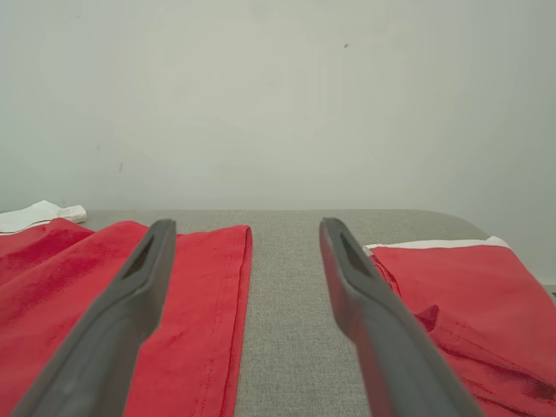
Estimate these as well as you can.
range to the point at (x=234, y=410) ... 23.8 centimetres
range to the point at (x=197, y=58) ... 53.5 centimetres
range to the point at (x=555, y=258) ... 76.0 centimetres
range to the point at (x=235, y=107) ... 57.2 centimetres
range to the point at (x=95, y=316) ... 7.3 centimetres
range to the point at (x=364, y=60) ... 55.1 centimetres
